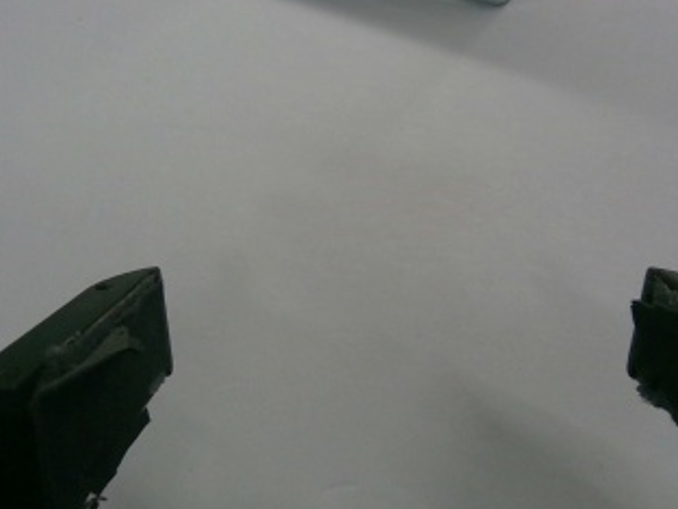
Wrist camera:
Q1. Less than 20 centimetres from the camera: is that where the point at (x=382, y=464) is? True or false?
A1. True.

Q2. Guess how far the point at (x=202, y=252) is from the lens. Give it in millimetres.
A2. 163 millimetres.

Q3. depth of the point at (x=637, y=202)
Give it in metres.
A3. 0.164 metres.

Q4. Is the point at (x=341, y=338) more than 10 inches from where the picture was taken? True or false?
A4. False.

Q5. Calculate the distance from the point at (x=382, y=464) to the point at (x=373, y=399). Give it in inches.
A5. 0.7 inches.

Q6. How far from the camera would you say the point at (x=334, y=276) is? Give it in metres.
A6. 0.156 metres.

